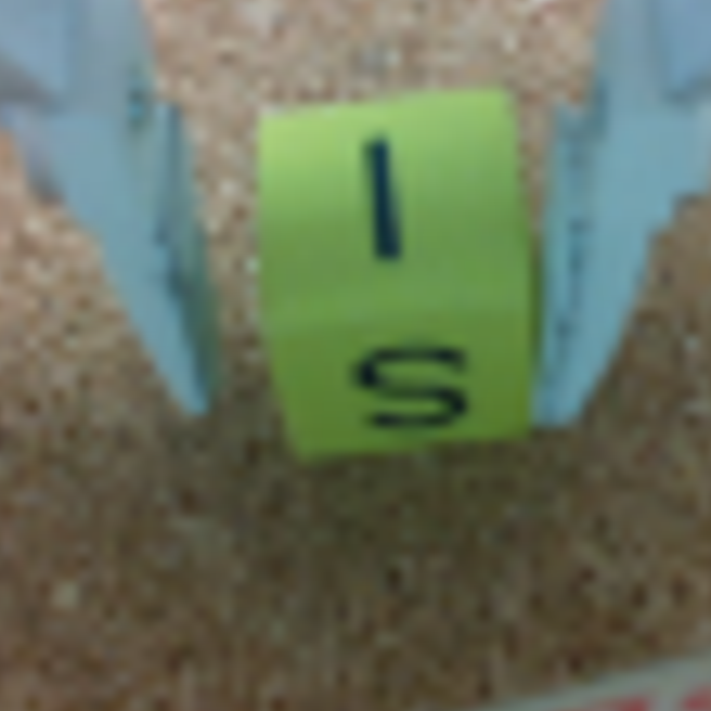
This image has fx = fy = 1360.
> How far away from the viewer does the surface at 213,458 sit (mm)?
193 millimeters
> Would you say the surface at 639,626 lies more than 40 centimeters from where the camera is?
No
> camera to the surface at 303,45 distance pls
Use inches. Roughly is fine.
9 inches
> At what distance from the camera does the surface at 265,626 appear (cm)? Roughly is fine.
18 centimeters
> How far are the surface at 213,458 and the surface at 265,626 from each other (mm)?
26 millimeters
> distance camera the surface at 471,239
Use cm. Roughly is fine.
16 centimeters
